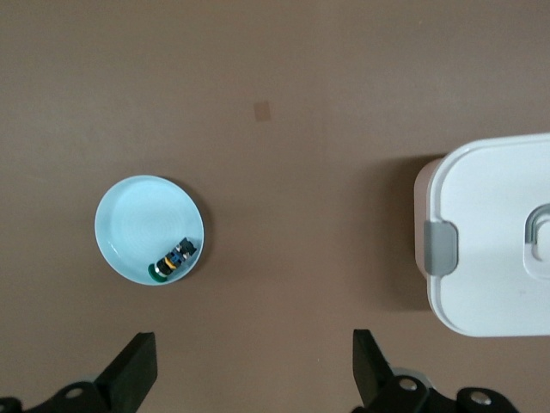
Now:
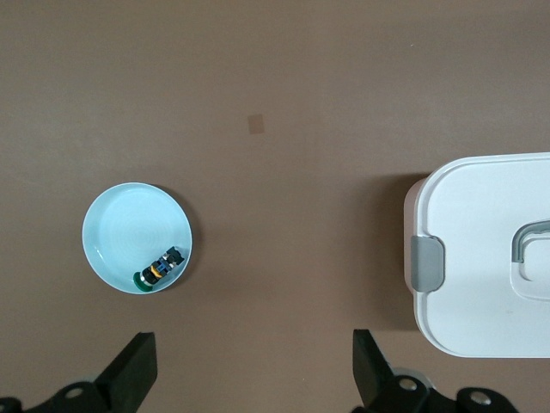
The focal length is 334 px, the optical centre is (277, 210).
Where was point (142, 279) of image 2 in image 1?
[156, 270]
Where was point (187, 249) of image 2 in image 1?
[199, 240]
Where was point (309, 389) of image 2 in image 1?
[324, 369]
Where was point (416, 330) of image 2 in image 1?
[429, 311]
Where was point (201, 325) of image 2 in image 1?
[216, 312]
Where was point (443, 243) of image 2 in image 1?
[456, 227]
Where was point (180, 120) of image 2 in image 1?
[185, 110]
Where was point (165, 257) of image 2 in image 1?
[178, 249]
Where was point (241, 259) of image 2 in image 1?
[253, 247]
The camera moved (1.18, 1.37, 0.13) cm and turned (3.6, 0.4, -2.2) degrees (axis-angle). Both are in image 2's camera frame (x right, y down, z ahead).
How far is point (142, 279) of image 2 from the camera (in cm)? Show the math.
In image 1: (156, 270)
Lens distortion: small
With the camera's turn undone = (156, 270) rotated by (-3.6, -0.4, 2.2) degrees = (149, 287)
Disparity in y = 287 - 279 = 8 px, too small to triangulate
Estimated depth ≈ 53.6 cm
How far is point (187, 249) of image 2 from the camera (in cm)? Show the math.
In image 1: (199, 240)
Lens distortion: small
With the camera's turn undone = (199, 240) rotated by (-3.6, -0.4, 2.2) degrees = (194, 258)
Disparity in y = 258 - 249 = 9 px, too small to triangulate
Estimated depth ≈ 54.9 cm
